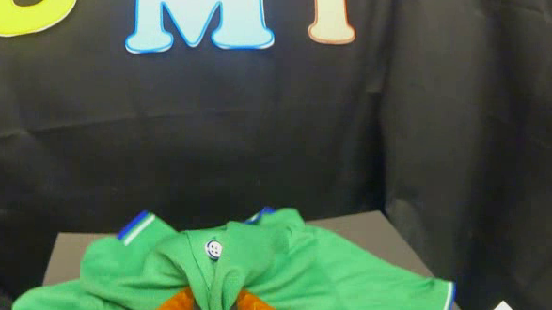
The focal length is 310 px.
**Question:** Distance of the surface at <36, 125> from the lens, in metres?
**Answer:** about 0.590 metres

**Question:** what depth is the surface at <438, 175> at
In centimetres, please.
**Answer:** about 83.6 centimetres

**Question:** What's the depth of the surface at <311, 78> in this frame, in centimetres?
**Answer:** about 84.7 centimetres

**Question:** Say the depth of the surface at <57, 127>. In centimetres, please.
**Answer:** about 62.2 centimetres

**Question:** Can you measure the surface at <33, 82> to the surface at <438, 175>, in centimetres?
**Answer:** about 113.6 centimetres

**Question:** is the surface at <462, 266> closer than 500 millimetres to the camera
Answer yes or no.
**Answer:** no

